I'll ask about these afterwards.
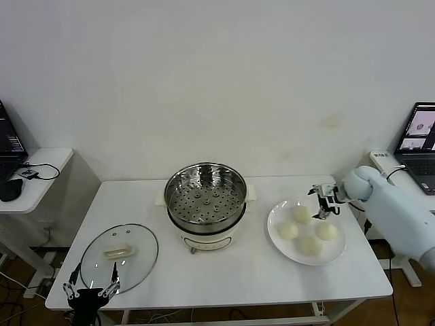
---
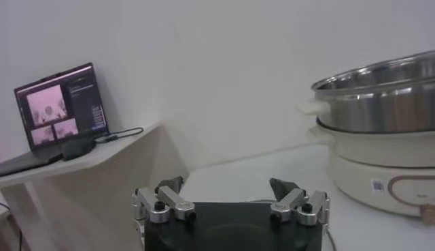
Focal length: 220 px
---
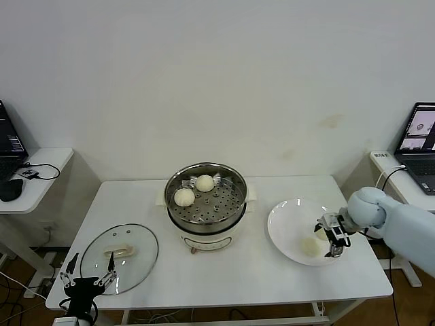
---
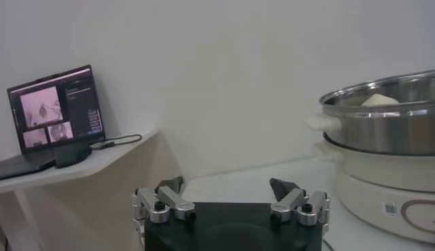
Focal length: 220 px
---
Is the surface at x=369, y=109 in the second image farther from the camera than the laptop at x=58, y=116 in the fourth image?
no
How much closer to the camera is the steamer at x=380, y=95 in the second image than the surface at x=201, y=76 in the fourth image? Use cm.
40.0 cm
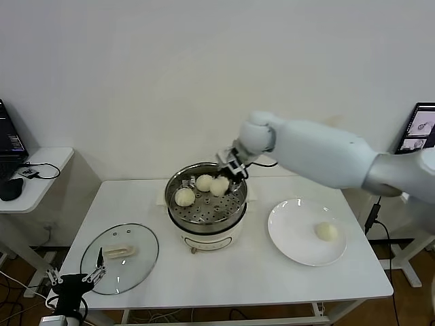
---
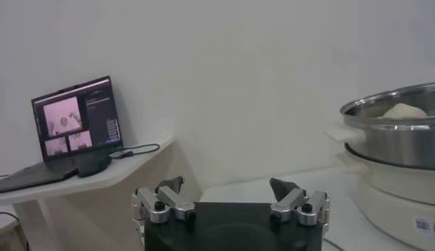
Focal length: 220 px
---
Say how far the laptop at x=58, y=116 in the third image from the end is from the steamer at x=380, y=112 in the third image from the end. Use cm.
approximately 92.5 cm
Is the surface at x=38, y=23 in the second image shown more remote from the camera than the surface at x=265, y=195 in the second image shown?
yes
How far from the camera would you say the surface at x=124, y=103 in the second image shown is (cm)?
approximately 80.6 cm
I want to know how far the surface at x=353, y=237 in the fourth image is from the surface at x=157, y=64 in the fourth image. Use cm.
approximately 68.1 cm
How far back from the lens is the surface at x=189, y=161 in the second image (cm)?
approximately 81.6 cm
